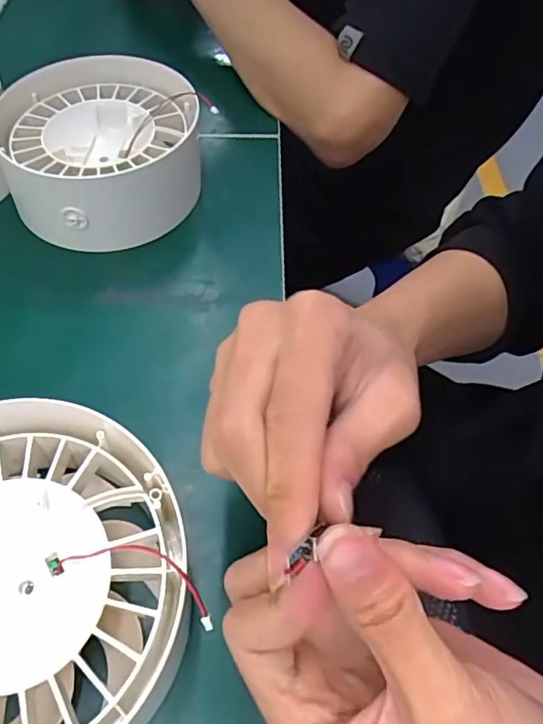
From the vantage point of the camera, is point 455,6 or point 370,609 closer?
point 370,609

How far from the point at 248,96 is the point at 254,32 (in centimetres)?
5.1

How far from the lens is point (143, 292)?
1.149ft

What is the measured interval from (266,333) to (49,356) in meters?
0.178

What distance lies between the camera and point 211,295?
13.99 inches

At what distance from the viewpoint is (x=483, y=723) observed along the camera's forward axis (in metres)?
0.152

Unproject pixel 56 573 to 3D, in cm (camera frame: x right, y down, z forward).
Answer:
(-9.4, 9.0, 22.7)

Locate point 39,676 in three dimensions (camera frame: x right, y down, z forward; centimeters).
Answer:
(-8.6, 11.4, 19.3)

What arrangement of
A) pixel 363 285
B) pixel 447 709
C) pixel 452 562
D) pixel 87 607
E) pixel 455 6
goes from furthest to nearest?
pixel 363 285 > pixel 455 6 > pixel 87 607 > pixel 452 562 > pixel 447 709

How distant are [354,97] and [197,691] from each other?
15.30 inches

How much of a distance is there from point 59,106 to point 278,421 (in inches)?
13.40

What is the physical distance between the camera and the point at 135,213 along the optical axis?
348 mm

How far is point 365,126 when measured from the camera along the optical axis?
429 millimetres

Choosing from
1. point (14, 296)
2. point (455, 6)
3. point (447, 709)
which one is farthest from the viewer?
point (455, 6)

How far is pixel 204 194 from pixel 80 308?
0.141 metres

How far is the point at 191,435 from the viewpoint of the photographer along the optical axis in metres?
0.302

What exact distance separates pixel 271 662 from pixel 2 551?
13.3 cm

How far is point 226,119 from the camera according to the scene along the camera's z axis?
17.65 inches

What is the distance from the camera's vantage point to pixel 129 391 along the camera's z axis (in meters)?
0.311

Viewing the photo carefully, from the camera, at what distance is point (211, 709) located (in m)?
0.236

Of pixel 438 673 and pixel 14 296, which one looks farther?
pixel 14 296

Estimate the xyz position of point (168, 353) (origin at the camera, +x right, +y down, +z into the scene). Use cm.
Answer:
(-6.7, -0.6, 33.0)
